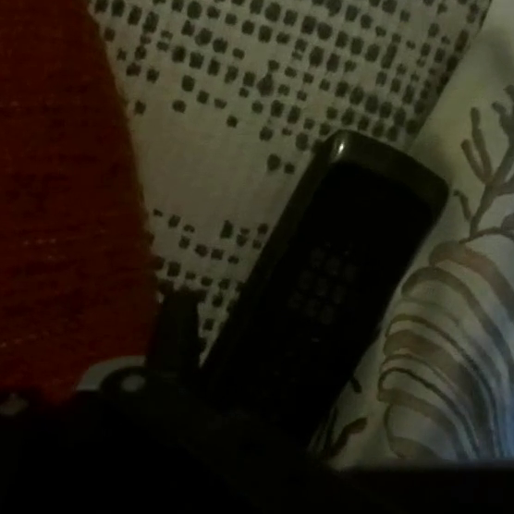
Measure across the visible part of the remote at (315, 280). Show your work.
True span ≈ 5.3 cm
Opposite edges: (262, 252), (381, 316)
Apparent span = √((381 − 262)² + (316 − 252)²) = 135 px
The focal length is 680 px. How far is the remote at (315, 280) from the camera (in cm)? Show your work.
Distance = focal length × true span / apparent span = 680 × 5.3 / 135 = 26.7 cm
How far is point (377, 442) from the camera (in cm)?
24.7
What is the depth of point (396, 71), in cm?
26.2
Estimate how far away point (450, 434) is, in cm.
22.5
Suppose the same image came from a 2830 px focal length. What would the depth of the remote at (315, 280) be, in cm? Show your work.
Distance = focal length × true span / apparent span = 2830 × 5.3 / 135 = 111.1 cm
